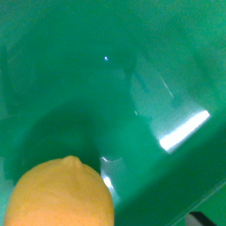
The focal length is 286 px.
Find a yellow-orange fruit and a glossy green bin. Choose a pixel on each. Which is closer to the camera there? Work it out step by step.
Yellow-orange fruit: pixel (59, 195), depth ≈ 12.2 cm
Glossy green bin: pixel (82, 70), depth ≈ 15.8 cm
Comparison: 12.2 < 15.8
Closer to the camera: yellow-orange fruit
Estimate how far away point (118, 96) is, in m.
0.163
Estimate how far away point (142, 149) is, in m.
0.171
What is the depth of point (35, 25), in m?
0.150
